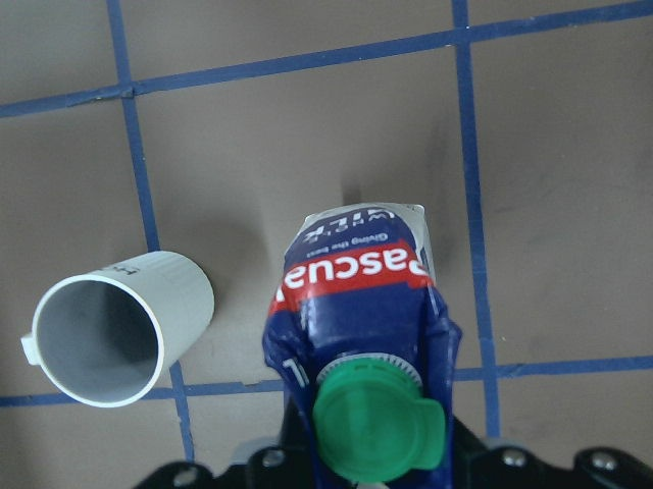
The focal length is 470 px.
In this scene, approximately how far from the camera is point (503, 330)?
1.118 ft

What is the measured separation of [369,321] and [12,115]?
0.360m

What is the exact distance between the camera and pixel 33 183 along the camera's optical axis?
0.367 meters

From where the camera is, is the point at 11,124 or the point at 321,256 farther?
the point at 11,124

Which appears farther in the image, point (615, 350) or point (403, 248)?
point (615, 350)

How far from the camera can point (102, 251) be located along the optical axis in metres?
0.371

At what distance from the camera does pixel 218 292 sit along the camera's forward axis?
36.5cm

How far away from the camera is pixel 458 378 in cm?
35.1

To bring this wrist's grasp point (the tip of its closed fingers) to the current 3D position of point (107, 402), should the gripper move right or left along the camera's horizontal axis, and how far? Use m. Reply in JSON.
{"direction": "left", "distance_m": 0.145}

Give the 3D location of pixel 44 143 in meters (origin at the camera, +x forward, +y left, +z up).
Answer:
(0.359, 0.215, 0.078)

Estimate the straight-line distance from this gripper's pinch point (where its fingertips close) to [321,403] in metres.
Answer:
0.044

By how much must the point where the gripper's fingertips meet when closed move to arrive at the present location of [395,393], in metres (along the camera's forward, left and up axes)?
(-0.042, -0.005, 0.021)

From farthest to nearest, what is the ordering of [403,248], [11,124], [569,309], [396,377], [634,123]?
[11,124] → [569,309] → [634,123] → [403,248] → [396,377]

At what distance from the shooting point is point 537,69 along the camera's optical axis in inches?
12.10

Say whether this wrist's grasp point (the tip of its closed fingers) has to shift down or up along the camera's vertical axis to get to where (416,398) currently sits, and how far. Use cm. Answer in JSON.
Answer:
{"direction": "up", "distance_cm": 1.9}

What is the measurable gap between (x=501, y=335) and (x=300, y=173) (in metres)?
0.186

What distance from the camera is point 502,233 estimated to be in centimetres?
32.9

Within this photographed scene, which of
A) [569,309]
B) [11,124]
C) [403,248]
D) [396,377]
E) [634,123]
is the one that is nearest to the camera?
[396,377]

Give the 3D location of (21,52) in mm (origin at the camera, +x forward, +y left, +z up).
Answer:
(348, 226, 143)

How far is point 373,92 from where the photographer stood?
322 millimetres

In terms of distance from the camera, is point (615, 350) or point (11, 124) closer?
point (615, 350)

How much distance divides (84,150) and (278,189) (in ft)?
0.497

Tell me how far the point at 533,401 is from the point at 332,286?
0.278 meters

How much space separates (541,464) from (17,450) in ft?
1.529

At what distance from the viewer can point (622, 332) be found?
1.083 feet

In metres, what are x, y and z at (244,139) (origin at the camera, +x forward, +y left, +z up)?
(0.339, 0.060, 0.077)

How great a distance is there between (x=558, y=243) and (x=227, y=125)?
0.246 meters
